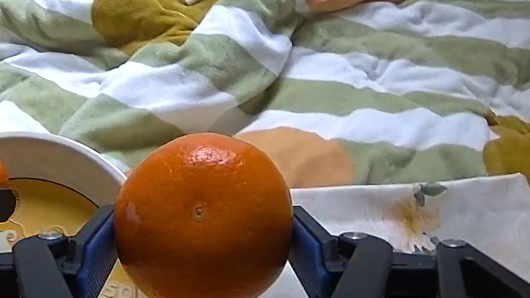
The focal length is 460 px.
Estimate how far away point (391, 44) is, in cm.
61.0
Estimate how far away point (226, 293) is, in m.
0.112
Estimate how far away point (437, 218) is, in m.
0.244
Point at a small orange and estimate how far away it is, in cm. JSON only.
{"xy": [204, 217], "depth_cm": 11.0}
